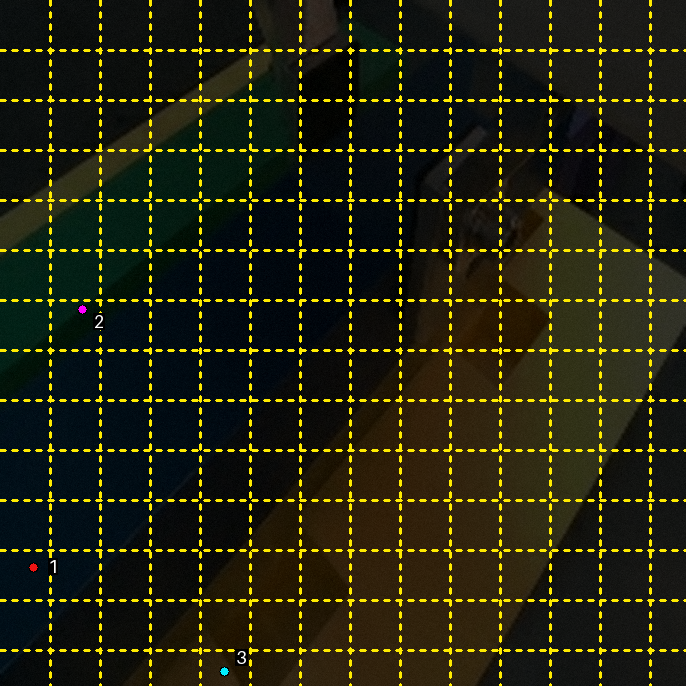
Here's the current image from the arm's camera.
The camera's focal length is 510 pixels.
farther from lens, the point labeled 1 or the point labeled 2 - The point labeled 2
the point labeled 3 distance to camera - 12.8 centimeters
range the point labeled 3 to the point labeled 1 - 6.0 centimeters
